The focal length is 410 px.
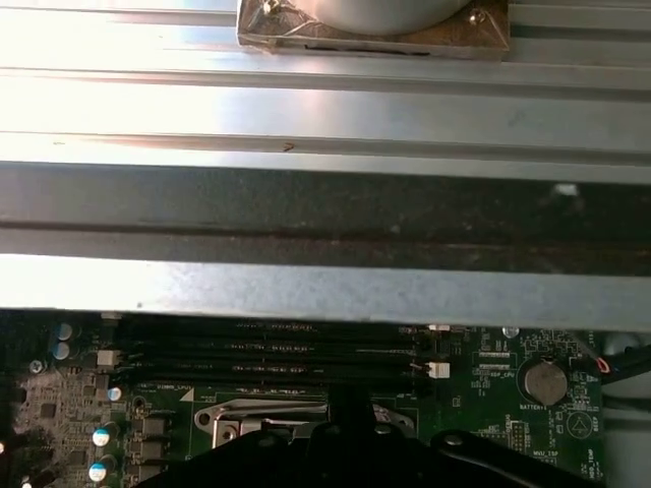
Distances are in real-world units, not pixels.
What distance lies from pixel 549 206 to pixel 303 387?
0.532 ft

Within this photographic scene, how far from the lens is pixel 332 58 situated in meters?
0.239

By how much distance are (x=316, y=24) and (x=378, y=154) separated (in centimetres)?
8.4

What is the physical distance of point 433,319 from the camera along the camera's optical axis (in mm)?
50

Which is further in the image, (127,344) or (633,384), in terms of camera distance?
(633,384)

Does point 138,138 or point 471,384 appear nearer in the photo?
point 471,384

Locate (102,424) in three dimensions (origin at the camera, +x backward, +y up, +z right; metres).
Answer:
(-0.189, -0.083, -0.104)

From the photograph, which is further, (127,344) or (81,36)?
(81,36)

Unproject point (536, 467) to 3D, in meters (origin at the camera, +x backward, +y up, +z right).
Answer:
(-0.085, -0.047, 0.046)

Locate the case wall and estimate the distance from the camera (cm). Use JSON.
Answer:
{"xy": [306, 218], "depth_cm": 4.9}

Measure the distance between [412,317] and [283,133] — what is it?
0.202m

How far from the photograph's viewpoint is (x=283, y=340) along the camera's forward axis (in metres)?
0.194

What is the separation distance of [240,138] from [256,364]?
12.7 cm

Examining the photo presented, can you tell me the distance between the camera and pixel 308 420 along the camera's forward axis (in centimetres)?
18.7

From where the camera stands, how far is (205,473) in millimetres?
86

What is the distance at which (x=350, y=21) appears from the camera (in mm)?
227

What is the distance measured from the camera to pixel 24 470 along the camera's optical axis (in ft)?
0.610

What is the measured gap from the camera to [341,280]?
0.164 feet
